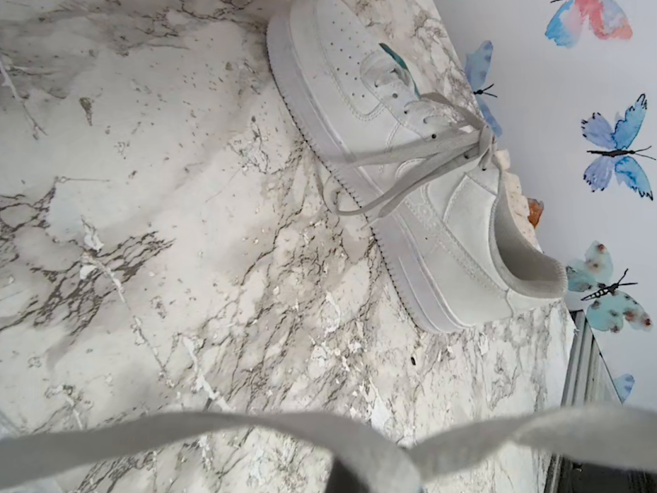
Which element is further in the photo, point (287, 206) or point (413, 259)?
point (413, 259)

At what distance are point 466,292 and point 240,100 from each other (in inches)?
8.18

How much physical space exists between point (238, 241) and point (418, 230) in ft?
0.444

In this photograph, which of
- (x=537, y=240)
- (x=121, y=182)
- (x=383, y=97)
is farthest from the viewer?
(x=537, y=240)

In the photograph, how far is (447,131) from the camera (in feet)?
1.081

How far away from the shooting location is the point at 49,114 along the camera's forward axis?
0.743 ft

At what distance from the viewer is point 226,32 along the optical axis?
324 millimetres

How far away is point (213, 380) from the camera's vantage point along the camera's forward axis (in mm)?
255

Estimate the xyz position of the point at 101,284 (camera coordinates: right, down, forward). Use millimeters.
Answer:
(-101, 15, 226)

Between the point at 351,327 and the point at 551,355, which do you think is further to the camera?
the point at 551,355

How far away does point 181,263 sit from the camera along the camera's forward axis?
257 mm

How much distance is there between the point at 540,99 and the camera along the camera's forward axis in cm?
69.3

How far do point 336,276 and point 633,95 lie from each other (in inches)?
21.83

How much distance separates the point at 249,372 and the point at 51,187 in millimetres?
130

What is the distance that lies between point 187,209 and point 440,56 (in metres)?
0.474

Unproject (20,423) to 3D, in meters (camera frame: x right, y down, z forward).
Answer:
(-0.113, 0.060, 0.193)

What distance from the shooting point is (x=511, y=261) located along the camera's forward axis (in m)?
0.357

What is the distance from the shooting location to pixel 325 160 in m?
0.363

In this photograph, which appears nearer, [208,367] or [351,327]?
[208,367]

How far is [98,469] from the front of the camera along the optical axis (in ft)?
0.683

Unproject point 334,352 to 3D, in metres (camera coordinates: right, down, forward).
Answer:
(0.005, 0.065, 0.324)

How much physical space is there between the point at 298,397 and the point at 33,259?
155 millimetres

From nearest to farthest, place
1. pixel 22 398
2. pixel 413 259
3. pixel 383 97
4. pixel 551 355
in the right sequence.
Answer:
pixel 22 398 < pixel 383 97 < pixel 413 259 < pixel 551 355
